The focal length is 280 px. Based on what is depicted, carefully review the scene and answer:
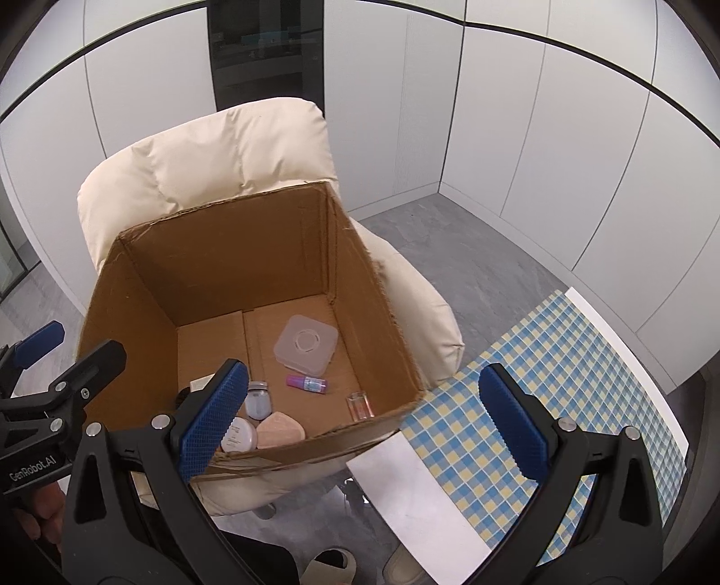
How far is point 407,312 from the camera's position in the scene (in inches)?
14.39

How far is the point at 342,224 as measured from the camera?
1.017 ft

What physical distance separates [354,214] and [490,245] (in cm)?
69.5

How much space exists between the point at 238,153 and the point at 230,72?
1.406 ft

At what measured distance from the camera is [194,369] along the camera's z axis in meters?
0.369

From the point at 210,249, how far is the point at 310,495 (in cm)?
66.6

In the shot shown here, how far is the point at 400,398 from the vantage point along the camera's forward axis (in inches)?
8.86

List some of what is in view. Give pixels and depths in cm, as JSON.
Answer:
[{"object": "blue checked cloth", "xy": [540, 360], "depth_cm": 36.1}, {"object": "white sheet", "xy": [405, 486], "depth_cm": 25.4}, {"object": "tube", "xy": [307, 383], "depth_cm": 35.9}, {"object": "compact", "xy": [239, 434], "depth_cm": 29.1}]

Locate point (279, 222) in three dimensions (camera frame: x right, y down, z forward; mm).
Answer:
(-108, -80, 346)

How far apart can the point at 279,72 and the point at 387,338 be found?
2.880ft

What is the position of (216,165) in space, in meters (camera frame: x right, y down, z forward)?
(-0.265, -0.215, 0.423)

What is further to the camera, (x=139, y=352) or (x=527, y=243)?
(x=527, y=243)

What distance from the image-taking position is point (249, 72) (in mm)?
606

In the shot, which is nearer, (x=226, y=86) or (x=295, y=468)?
(x=295, y=468)

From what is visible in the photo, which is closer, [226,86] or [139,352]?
[139,352]

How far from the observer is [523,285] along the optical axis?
3.609 feet

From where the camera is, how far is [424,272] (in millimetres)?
1136

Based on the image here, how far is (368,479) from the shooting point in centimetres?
26.1
